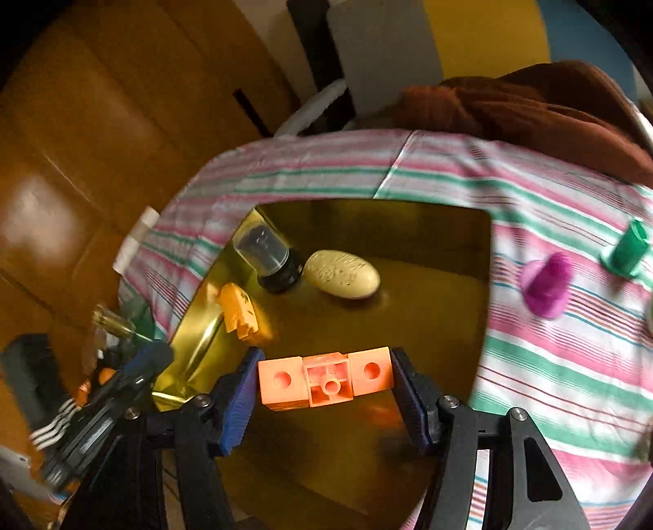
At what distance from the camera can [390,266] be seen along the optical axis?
0.23 metres

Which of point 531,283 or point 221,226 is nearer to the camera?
point 531,283

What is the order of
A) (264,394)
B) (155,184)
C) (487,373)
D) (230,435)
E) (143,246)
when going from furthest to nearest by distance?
(155,184)
(143,246)
(487,373)
(264,394)
(230,435)

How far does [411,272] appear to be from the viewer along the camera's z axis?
0.715 feet

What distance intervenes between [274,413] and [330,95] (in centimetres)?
91.4

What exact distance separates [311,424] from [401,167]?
0.31 meters

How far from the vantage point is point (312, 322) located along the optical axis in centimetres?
23.7

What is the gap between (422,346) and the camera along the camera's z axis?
0.598 feet

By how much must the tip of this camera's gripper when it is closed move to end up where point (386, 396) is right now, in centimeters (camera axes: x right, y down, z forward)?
(4.6, 4.9, 4.6)

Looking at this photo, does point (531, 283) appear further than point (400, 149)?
No

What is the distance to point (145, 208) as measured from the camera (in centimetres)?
71.6

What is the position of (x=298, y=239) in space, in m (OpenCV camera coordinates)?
(-0.033, -0.056, 0.307)

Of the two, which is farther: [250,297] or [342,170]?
[342,170]

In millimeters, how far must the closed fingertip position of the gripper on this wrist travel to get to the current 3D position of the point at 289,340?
115

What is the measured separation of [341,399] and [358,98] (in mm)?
1010

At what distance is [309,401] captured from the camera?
0.321 feet

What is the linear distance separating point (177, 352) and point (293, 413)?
0.15m

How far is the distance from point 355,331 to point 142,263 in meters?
0.63

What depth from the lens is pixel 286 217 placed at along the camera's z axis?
29.2cm

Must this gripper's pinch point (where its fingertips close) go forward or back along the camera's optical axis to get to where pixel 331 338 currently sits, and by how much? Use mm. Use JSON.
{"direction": "forward", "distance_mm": 91}

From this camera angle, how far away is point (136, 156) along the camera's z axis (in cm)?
62.4

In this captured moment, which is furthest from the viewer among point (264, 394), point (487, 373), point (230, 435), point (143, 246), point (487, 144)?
point (143, 246)

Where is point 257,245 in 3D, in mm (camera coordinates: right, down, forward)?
(-64, -38, 231)

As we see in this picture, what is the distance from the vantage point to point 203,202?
0.53m

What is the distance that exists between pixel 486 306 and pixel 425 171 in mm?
192

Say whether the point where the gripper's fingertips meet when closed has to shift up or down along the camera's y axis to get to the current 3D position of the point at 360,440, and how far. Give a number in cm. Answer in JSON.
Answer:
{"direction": "down", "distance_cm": 8.3}

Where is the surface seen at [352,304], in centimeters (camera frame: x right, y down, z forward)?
(2.6, 1.8, 22.8)
